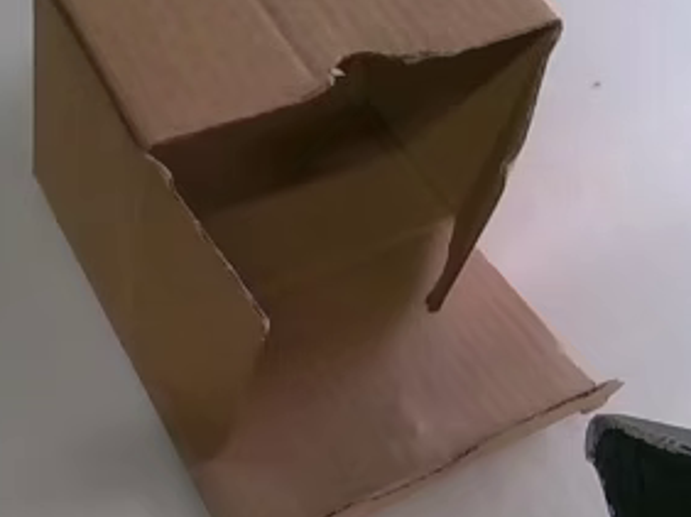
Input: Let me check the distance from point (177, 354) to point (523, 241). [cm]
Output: 10.9 cm
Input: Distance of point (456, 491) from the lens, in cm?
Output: 20.9 cm
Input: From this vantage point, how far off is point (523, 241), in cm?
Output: 26.3 cm
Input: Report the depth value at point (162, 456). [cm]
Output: 20.2 cm
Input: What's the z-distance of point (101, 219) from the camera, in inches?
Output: 8.0 in
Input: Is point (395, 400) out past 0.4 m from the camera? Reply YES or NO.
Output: NO
